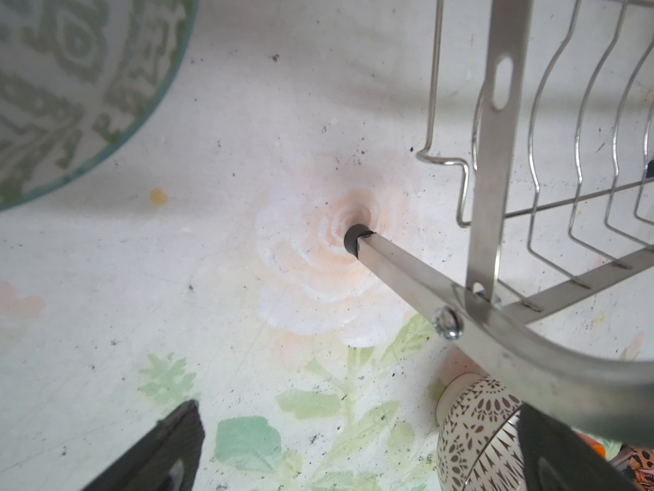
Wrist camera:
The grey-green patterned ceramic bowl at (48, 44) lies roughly 0.136 m from the fingertips.
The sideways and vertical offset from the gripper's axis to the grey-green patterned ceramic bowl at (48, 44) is 0.088 m left and 0.092 m up.
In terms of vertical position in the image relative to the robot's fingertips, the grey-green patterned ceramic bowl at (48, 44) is further up.
